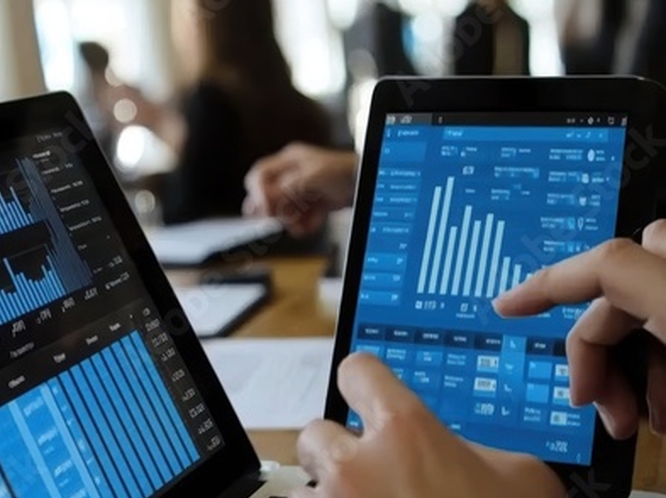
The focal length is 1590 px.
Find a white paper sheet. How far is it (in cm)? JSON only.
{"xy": [207, 237], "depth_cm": 222.0}
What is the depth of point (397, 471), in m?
1.112
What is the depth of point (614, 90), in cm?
134.5
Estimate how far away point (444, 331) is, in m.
1.364
